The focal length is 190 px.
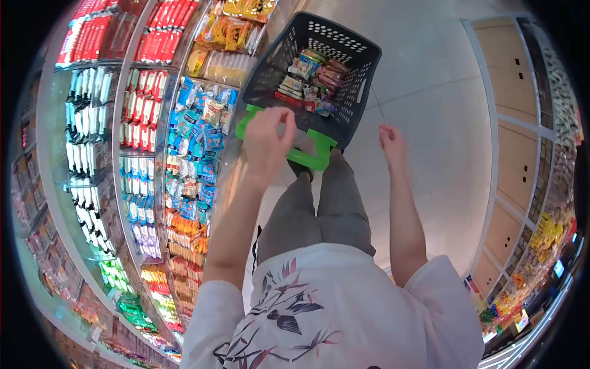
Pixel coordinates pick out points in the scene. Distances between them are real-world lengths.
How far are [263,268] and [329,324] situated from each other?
9.88 inches

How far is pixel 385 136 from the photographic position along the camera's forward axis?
43.4 cm

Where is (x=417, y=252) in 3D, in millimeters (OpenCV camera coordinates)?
(240, 135, 322)

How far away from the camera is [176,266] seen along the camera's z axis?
0.982m

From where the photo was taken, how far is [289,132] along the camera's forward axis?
308 millimetres

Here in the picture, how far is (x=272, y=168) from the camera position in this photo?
317 millimetres

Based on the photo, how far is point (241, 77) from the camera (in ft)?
2.027

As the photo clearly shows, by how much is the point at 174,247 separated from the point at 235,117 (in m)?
0.926

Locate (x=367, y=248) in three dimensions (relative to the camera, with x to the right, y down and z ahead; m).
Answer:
(0.175, 0.162, 0.463)

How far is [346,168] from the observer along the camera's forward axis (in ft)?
2.491

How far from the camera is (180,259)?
973 mm

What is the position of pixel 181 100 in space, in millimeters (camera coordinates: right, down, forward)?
(-466, -339, 560)

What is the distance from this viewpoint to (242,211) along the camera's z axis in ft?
1.062

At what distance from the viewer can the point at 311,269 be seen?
30.4 cm
